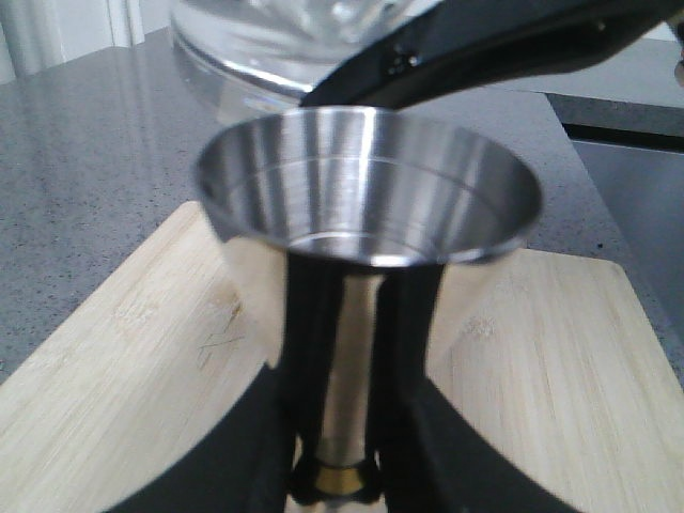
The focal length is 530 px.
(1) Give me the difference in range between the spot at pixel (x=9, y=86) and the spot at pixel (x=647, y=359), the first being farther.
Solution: 34.7 centimeters
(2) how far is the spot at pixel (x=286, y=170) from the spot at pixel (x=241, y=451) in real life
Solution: 4.5 centimeters
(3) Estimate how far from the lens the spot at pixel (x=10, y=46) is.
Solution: 61.7 centimeters
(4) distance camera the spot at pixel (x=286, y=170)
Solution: 9.1 centimeters
